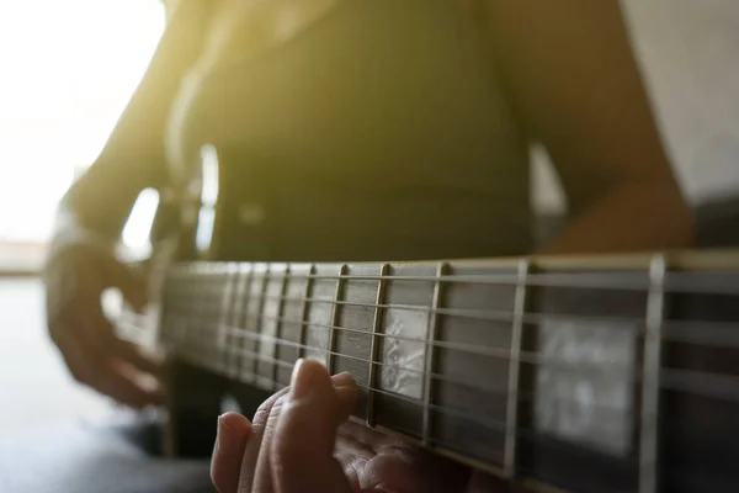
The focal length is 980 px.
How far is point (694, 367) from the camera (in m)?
0.189
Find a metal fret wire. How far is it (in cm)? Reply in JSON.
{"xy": [514, 374], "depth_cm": 22.0}
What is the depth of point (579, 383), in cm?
20.6
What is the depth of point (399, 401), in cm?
25.7
